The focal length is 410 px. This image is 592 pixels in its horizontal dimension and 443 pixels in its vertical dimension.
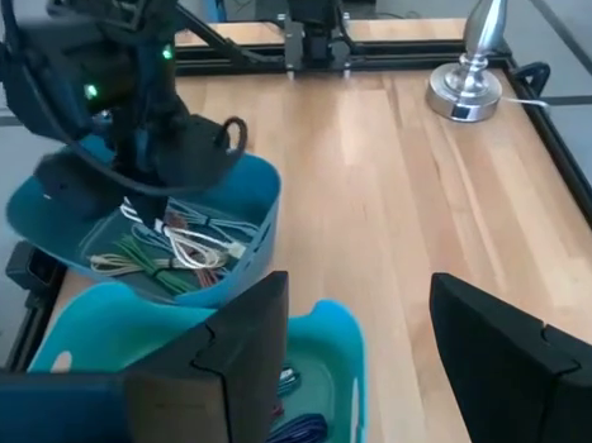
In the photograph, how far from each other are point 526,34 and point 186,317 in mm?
2732

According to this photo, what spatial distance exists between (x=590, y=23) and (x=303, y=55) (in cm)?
264.6

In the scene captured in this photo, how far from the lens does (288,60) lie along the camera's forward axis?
2.517 ft

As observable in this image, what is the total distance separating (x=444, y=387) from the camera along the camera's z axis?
17.08 inches

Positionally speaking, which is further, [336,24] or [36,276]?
[336,24]

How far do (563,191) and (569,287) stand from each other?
16.7 centimetres

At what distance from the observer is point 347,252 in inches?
21.34

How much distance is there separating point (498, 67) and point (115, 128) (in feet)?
2.339

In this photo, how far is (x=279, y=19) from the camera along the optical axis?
2.840 ft

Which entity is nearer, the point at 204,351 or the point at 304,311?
the point at 204,351

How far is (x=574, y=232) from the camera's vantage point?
543 millimetres

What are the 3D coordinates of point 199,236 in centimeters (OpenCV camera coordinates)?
(-12.6, 1.9, 55.6)

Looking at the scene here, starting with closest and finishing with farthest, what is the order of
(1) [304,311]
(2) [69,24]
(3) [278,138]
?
(2) [69,24], (1) [304,311], (3) [278,138]

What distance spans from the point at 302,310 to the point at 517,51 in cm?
244.3

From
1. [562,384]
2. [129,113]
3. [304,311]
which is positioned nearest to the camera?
[562,384]

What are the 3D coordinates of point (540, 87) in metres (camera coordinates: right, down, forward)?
(0.448, -0.245, 0.717)

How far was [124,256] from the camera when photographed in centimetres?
55.3

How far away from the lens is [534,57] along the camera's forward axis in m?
2.235

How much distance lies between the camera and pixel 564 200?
574 mm

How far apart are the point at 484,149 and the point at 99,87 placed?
0.564 metres

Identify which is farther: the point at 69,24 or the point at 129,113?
the point at 129,113

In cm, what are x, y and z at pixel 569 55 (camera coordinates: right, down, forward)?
(157.7, -96.0, 224.0)

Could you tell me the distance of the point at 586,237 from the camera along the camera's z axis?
0.536m
